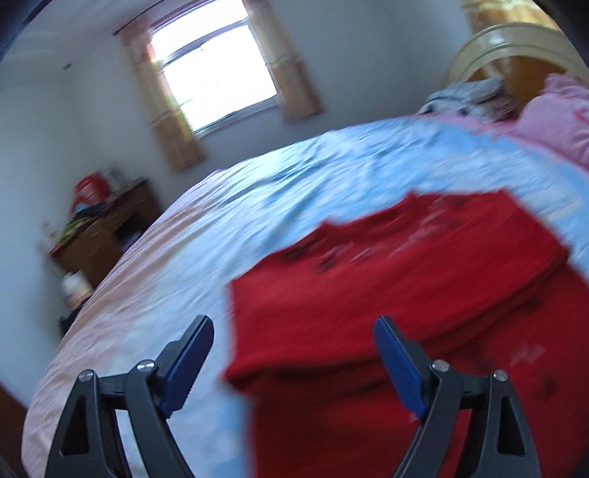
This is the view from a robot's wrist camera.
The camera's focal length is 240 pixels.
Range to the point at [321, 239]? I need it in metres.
It's about 0.343m away.
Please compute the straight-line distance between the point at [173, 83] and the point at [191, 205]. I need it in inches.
Looks like 69.3in.
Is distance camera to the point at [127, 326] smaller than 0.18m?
No
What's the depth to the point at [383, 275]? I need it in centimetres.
25.1cm, roughly.
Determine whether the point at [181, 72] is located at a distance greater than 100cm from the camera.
Yes
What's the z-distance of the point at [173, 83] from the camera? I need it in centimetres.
The point at [173, 83] sits about 167.5cm away.
